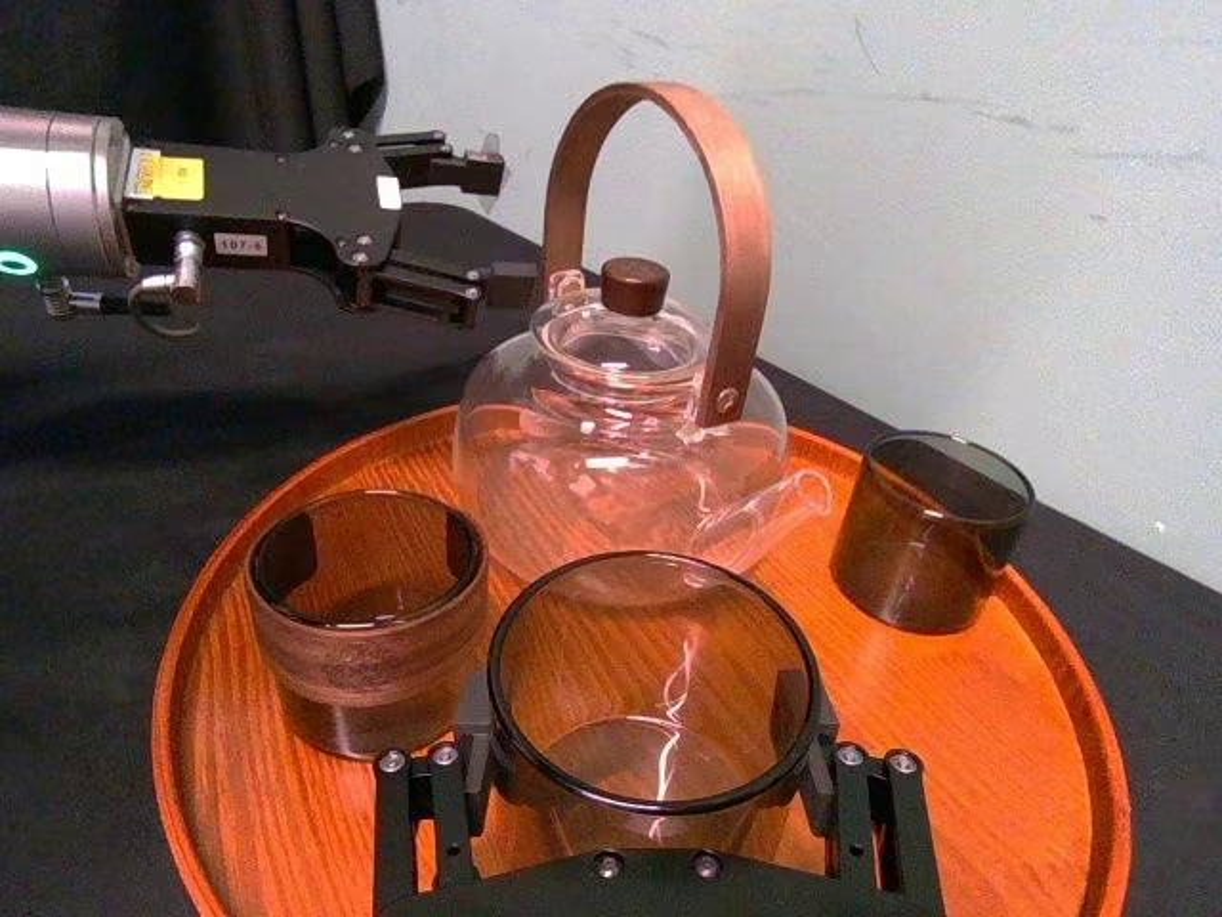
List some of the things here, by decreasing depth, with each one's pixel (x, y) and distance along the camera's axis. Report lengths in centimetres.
1. glass teapot: [617, 421], 27.5 cm
2. round orange wooden tray: [1028, 793], 24.7 cm

